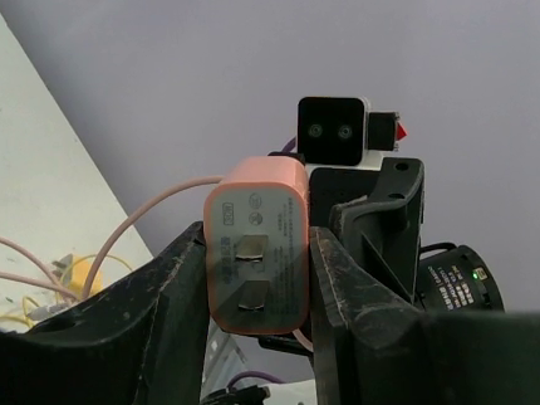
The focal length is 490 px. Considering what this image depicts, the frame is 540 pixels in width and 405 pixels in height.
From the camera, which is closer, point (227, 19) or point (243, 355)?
point (243, 355)

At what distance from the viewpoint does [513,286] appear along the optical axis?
0.721 metres

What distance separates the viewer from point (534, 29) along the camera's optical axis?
2.095 ft

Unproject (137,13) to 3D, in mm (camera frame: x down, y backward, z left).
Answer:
(-283, -728, 198)

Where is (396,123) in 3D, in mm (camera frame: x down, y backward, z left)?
(-47, -292, -75)

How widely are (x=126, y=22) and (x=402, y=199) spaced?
645 millimetres

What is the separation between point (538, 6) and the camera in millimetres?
631

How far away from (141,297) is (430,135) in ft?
2.201

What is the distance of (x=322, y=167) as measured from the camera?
0.275 metres

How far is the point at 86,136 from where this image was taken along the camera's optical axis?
2.570ft

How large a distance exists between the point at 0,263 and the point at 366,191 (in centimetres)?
41.3

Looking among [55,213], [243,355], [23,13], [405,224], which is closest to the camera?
[243,355]

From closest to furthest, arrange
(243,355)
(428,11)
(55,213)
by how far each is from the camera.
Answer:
1. (243,355)
2. (55,213)
3. (428,11)

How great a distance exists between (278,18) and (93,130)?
337 mm

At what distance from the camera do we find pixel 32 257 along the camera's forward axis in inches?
21.37

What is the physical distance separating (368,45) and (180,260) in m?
0.640

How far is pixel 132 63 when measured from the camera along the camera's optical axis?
0.746 m

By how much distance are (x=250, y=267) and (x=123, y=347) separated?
83 mm

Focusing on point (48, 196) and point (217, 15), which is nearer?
point (48, 196)

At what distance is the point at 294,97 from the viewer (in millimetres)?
718

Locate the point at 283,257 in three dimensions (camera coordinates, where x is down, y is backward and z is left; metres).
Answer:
(0.012, -0.112, -0.003)

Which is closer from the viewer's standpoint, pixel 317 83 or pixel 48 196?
pixel 48 196

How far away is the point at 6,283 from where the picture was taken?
49.9cm
